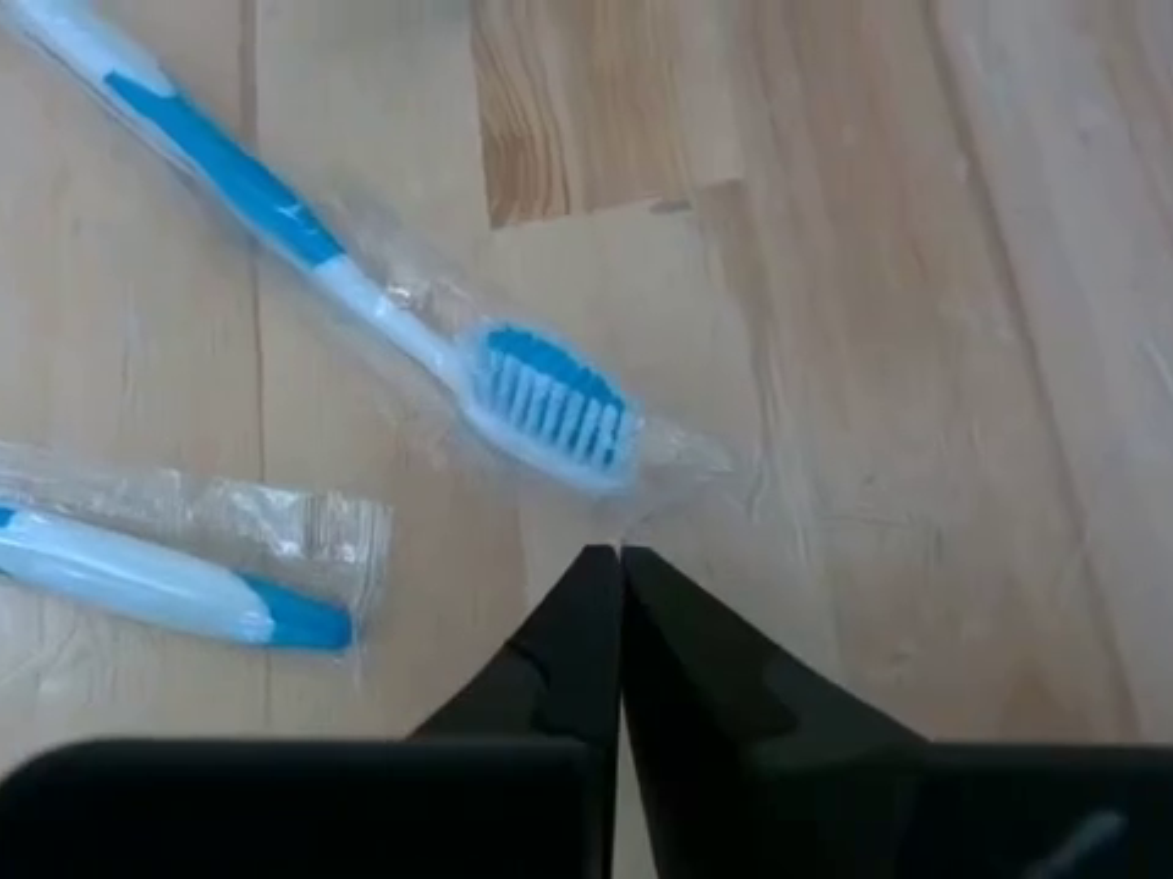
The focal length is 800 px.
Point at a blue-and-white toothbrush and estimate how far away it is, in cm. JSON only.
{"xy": [128, 575], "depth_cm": 12.7}
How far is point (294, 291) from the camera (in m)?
0.14
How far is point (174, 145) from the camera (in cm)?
15.0
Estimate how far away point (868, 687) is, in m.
0.11
